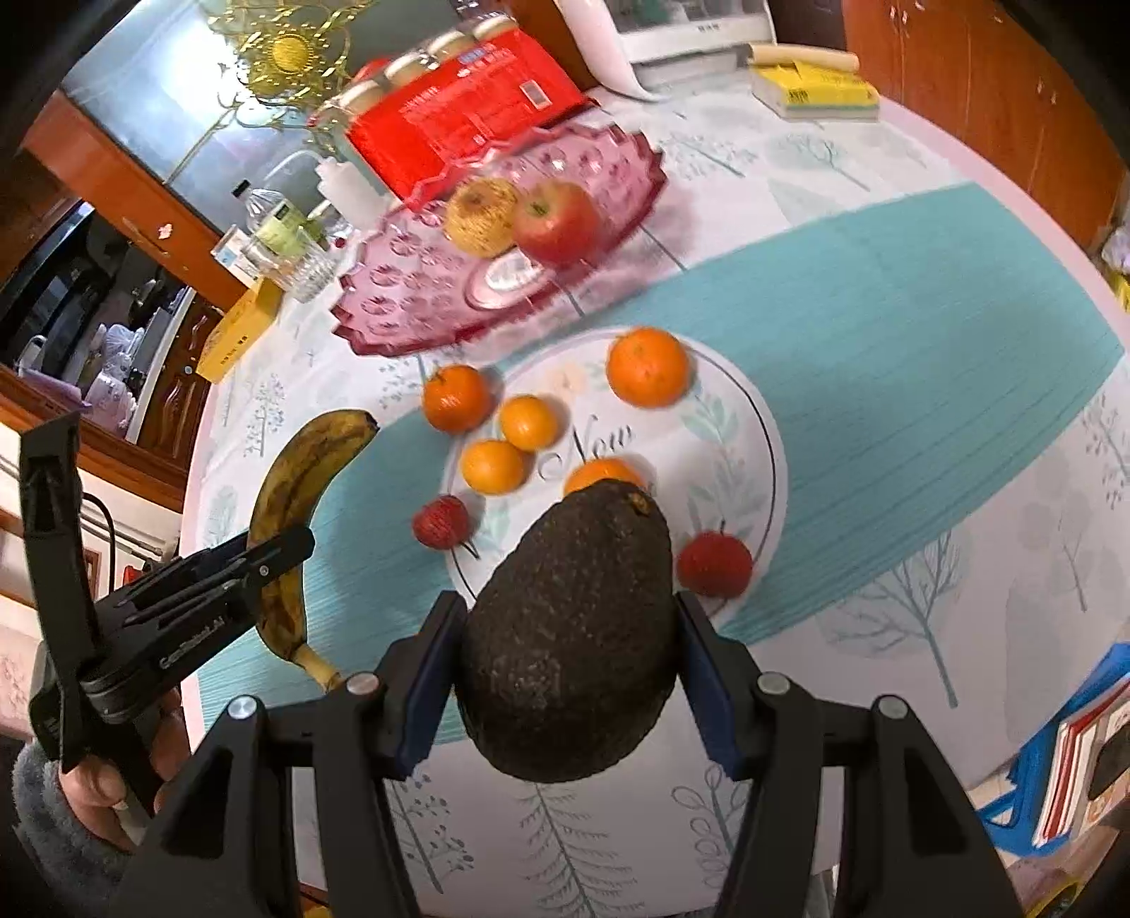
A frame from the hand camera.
If the only one of the dark avocado and the small orange at <649, 364> left unmoved is the one nearest the lens, is the dark avocado left unmoved?
yes

Towing the small orange at <649, 364> and the dark avocado away from the lens together, is the small orange at <649, 364> the trailing one?
no

